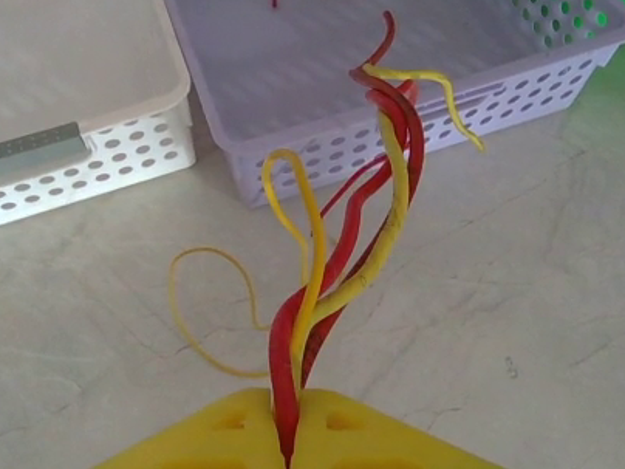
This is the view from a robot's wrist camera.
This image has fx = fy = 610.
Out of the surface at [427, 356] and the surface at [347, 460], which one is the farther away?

The surface at [427, 356].

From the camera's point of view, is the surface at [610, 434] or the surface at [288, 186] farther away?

The surface at [288, 186].

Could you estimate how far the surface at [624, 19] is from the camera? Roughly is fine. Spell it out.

Thirty-five centimetres.

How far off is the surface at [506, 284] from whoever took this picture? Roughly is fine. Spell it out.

Thirty-six centimetres.

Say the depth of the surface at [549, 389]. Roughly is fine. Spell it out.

Thirty-four centimetres.

